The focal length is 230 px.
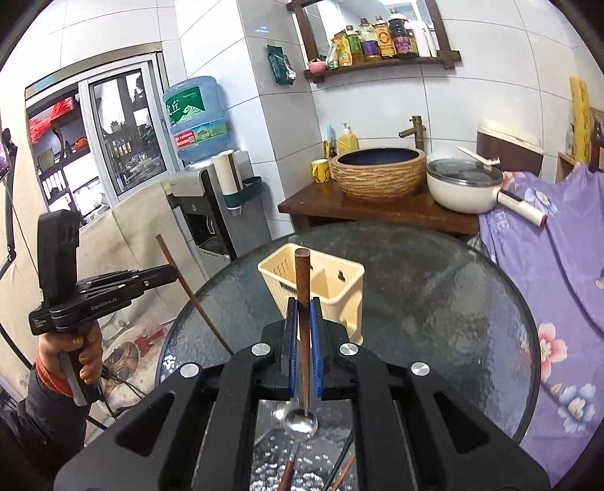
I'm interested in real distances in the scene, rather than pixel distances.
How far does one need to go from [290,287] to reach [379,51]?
1040mm

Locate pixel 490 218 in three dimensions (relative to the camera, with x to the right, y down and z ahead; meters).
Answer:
(0.589, -0.080, 0.544)

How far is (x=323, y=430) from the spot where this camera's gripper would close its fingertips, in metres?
0.249

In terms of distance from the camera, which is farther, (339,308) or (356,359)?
(339,308)

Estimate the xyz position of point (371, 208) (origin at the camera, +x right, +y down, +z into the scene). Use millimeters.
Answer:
(241, -122, 779)

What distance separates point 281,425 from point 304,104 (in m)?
1.258

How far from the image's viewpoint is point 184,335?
1.474ft

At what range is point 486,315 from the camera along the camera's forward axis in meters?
0.317

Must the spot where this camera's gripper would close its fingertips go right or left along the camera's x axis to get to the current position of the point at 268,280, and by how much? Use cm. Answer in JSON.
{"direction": "left", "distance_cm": 5.0}

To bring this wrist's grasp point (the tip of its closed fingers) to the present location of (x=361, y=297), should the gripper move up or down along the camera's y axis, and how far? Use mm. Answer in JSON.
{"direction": "down", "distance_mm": 37}

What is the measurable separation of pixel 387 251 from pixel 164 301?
3.758 feet

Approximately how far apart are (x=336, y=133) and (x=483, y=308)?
109.6 centimetres

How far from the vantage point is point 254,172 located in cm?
107.1

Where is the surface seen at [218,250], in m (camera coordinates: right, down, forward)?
(-0.413, 0.032, 1.108)

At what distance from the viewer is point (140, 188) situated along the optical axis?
961 millimetres

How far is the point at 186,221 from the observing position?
1.117 meters

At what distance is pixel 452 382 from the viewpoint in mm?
246

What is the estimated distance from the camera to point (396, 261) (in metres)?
0.522

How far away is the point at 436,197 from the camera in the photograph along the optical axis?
671 millimetres

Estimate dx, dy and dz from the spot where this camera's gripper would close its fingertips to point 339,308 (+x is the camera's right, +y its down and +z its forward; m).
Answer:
(0.043, 0.039, 0.135)

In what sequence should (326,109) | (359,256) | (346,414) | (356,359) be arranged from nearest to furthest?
(356,359) → (346,414) → (359,256) → (326,109)

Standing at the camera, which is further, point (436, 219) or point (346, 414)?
point (436, 219)

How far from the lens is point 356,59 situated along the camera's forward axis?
2.573ft

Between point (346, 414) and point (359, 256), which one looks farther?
point (359, 256)

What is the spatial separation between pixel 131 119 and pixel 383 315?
1370 mm

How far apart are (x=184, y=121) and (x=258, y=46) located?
46.5 centimetres

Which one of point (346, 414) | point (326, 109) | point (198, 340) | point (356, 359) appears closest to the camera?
point (356, 359)
